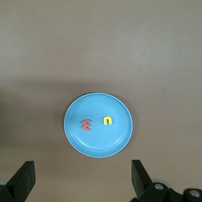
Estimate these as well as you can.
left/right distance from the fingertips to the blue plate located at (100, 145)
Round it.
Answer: 0.03 m to the right
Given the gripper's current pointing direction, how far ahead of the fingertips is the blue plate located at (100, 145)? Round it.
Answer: 0.33 m
